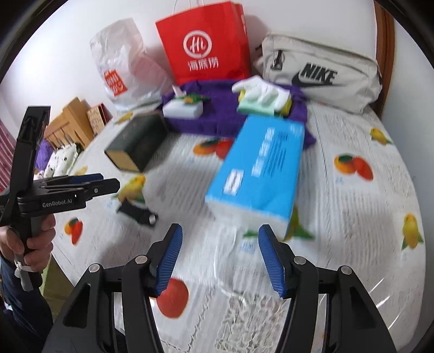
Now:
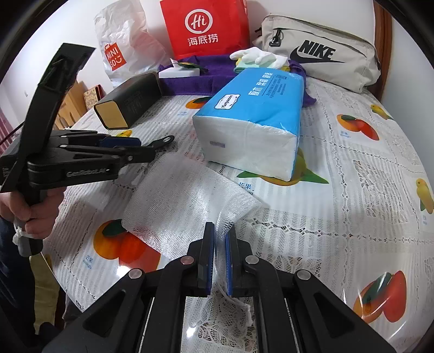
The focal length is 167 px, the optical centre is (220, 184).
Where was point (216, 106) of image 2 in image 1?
[224, 190]
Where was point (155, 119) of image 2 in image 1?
[165, 165]
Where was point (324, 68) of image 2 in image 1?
[325, 93]
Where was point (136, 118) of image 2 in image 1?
[146, 161]
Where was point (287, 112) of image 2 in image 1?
[283, 195]
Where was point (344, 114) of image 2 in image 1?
[342, 153]
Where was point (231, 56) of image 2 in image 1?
[233, 89]
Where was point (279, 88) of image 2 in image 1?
[280, 158]
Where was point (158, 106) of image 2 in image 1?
[167, 147]
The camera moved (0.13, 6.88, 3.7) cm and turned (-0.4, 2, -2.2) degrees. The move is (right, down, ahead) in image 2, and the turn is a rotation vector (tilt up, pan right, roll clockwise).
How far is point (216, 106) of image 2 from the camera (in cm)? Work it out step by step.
In image 1: (224, 190)
Lens distortion: too large to triangulate
Depth by eye ≈ 13.1 cm
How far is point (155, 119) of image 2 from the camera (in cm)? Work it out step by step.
In image 1: (165, 165)
Lens distortion: too large to triangulate
Depth by eye ≈ 24.8 cm
